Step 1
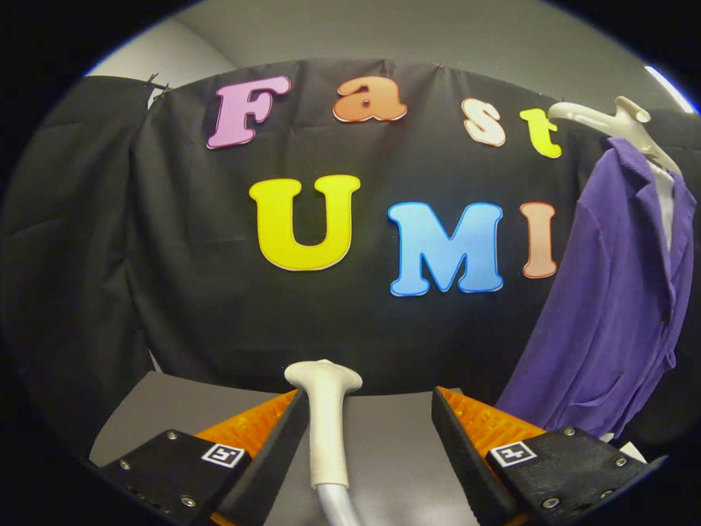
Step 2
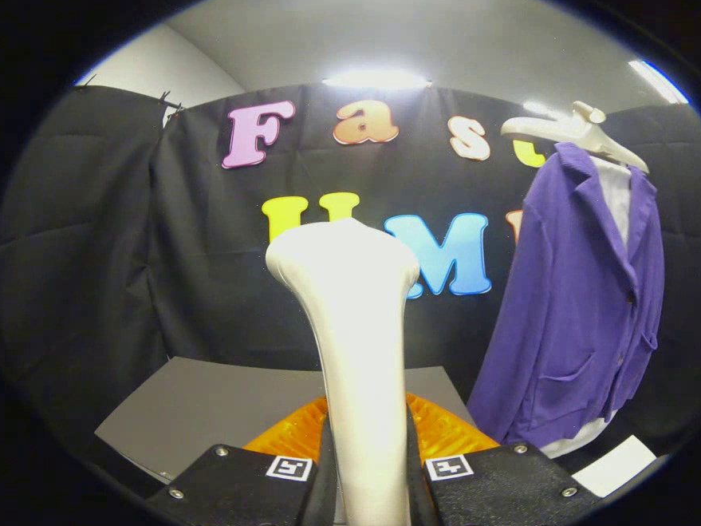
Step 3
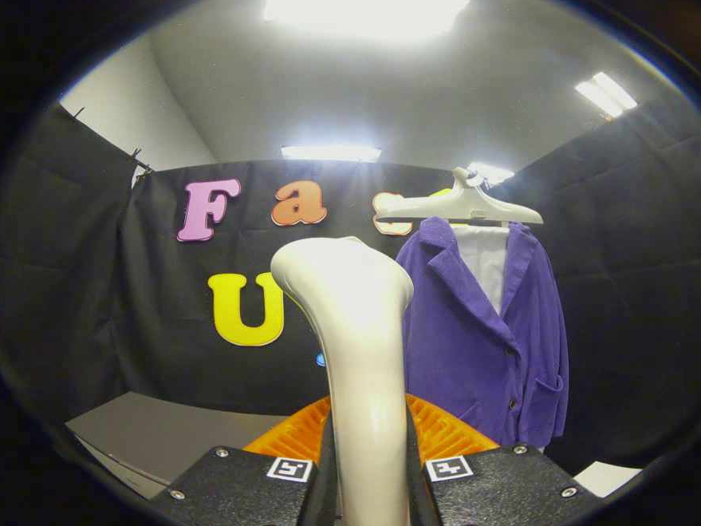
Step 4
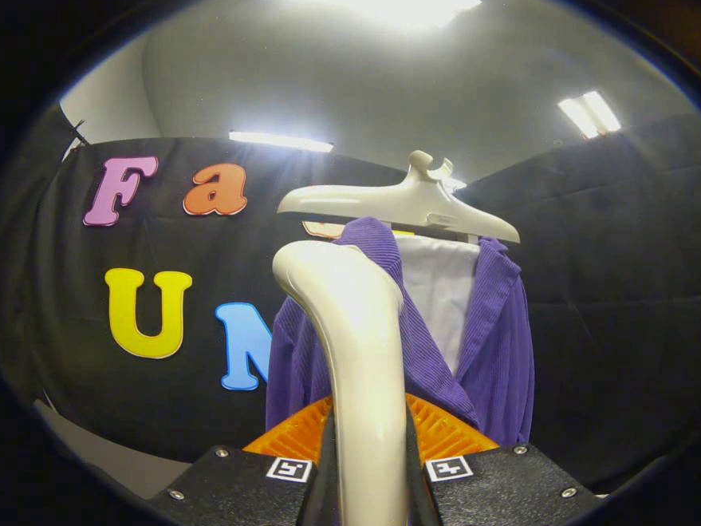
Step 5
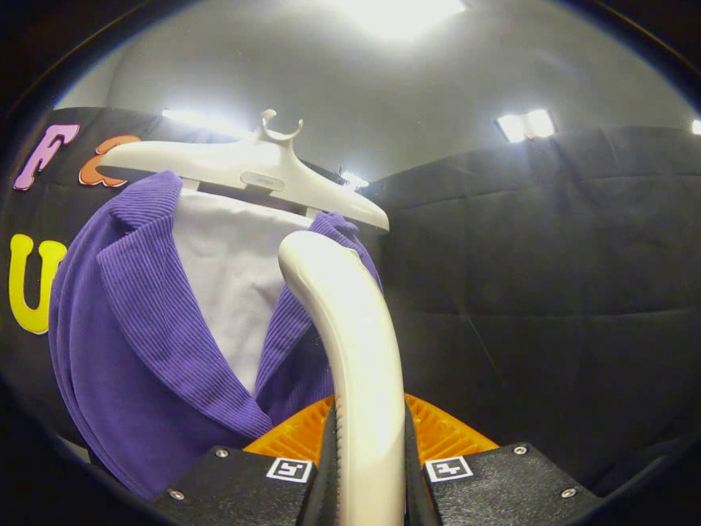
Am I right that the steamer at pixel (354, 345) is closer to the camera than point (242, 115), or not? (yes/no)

Yes

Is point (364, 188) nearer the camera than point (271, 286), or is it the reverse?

point (271, 286)

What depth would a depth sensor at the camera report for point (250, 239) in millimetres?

232

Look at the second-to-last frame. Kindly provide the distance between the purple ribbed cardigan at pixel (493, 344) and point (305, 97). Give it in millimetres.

2361

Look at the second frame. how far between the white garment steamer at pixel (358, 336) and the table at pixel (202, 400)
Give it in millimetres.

368

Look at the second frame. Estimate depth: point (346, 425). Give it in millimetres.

91

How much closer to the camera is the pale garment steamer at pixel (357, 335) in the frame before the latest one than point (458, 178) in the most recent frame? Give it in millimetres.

690

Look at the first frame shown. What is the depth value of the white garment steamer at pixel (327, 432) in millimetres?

225

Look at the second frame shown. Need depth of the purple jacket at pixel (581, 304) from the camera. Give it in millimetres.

255

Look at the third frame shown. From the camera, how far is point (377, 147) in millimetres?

2727

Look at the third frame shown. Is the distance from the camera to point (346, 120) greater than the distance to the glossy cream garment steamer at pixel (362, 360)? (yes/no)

Yes

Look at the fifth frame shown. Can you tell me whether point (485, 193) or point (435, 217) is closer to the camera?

point (485, 193)

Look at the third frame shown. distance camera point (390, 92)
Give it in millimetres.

1739

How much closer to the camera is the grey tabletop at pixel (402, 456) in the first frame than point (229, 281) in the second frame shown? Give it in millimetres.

596

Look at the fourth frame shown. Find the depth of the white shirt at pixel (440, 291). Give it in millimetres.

293

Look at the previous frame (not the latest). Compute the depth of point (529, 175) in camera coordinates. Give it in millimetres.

798

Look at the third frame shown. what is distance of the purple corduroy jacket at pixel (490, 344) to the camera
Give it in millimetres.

368

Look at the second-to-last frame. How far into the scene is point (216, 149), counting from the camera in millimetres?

808

